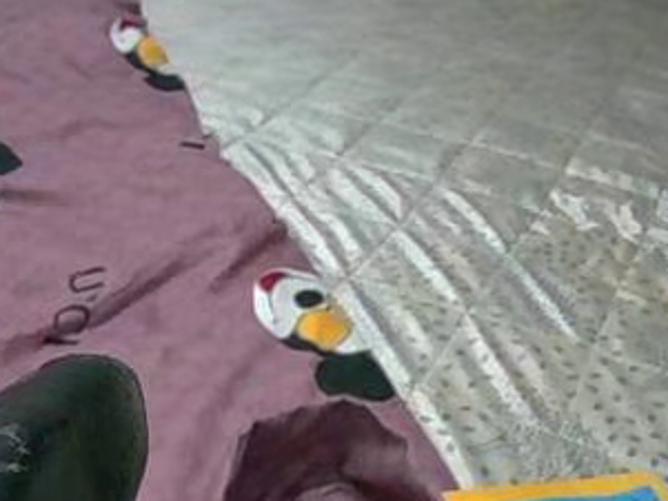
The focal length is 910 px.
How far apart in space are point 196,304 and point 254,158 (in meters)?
0.265

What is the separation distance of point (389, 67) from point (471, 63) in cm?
10.8

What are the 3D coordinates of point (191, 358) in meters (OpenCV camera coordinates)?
(-0.085, 0.065, 0.545)

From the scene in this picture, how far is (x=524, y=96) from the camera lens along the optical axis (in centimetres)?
102.7

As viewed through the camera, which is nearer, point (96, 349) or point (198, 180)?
point (96, 349)

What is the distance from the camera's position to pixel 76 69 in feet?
2.916

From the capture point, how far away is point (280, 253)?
662mm

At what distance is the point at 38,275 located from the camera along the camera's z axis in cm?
60.1

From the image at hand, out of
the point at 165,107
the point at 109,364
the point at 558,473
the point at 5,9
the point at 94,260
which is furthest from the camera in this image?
the point at 5,9

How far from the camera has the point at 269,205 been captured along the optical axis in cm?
70.3

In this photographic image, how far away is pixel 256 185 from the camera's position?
2.576 ft

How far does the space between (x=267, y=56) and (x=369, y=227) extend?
1.220ft

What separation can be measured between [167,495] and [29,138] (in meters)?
0.421

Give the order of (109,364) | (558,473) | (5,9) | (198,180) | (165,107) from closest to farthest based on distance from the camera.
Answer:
(109,364) → (558,473) → (198,180) → (165,107) → (5,9)

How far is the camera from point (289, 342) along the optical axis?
1.863 feet

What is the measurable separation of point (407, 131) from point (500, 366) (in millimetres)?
369

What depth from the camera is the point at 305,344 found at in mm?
569

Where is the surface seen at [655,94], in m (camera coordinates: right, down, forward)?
(0.383, -0.185, 1.091)

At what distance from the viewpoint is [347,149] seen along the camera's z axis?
0.864m

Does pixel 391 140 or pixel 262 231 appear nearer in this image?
pixel 262 231

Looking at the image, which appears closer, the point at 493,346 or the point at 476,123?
the point at 493,346

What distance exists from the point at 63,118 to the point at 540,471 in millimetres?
516

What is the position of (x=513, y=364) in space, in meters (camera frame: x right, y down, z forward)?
(0.121, 0.078, 0.607)
